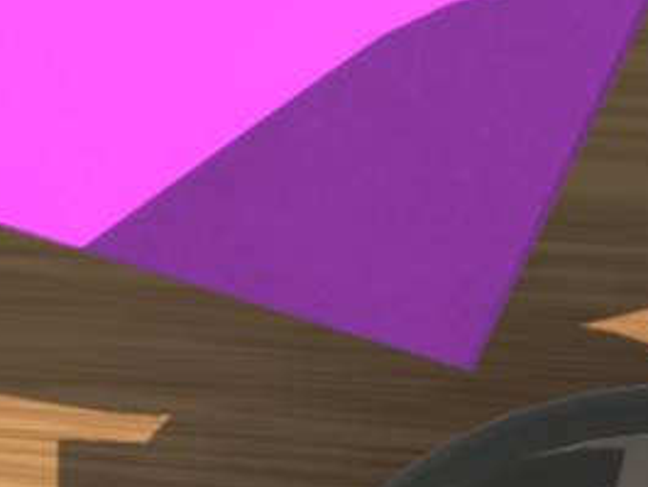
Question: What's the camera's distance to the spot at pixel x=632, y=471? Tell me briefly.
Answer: Depth: 0.183 m.

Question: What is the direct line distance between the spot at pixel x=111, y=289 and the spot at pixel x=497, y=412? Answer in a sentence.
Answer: I get 0.052 m.

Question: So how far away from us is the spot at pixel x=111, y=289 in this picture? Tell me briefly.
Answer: About 0.177 m from the camera.

